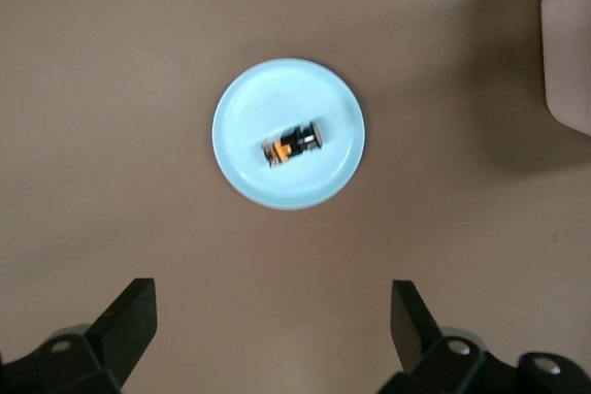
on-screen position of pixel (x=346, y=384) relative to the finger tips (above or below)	below
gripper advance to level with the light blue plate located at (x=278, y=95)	33.4 cm
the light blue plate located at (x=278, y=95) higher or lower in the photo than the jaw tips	higher
